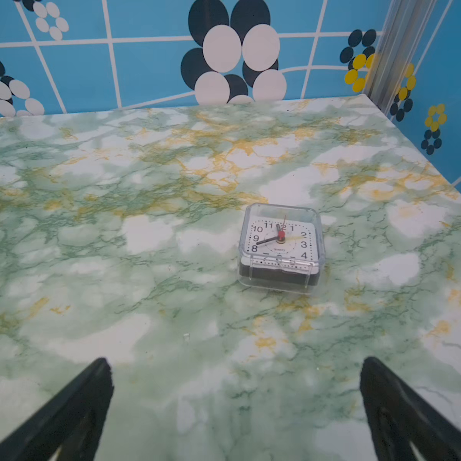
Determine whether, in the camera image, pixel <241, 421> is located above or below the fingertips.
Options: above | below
below
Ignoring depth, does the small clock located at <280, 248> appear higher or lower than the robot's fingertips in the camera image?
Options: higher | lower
higher
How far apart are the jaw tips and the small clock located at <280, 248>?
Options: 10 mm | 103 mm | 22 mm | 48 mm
103 mm
